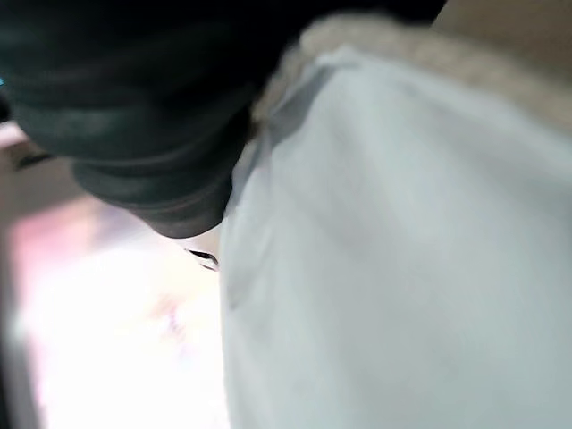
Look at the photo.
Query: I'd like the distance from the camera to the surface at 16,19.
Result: about 0.080 meters
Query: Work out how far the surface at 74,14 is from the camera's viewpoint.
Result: about 0.081 meters
